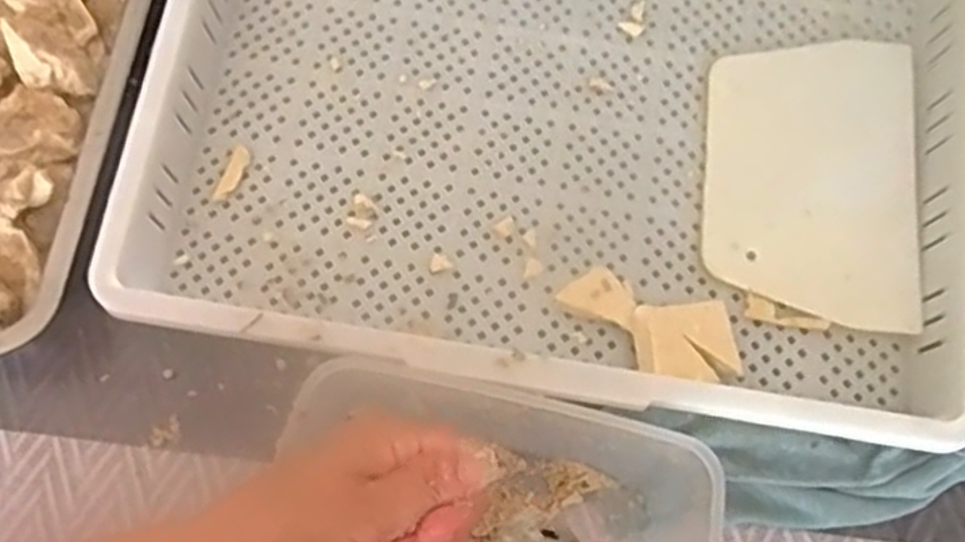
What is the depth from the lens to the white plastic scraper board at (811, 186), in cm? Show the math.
Opposite edges: (846, 40), (846, 328)
Actual size across the line of sight ≈ 17.0 cm
Size in the image = 328 - 40 = 288 px
Focal length ≈ 860 px
Distance from the camera = focal length · actual size / size in the image = 860 · 17.0 / 288 = 50.8 cm
